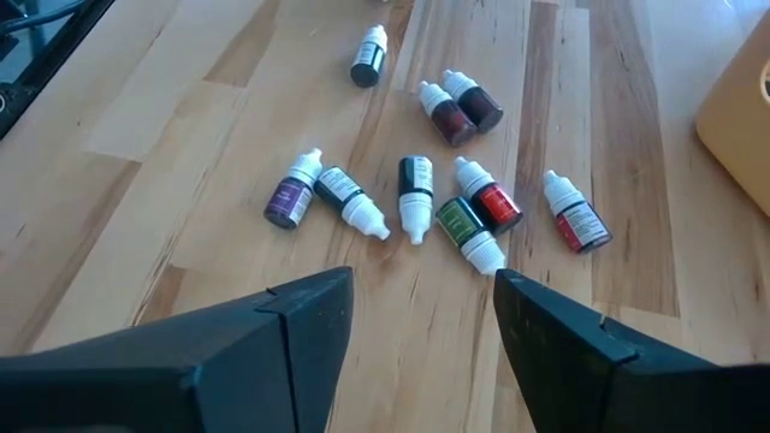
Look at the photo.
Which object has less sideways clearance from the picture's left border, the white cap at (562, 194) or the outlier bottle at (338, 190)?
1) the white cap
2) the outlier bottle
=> 2) the outlier bottle
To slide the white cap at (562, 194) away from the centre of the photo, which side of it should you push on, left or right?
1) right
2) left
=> 2) left
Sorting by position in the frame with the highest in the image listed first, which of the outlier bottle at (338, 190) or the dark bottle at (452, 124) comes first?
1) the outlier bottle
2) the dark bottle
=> 2) the dark bottle
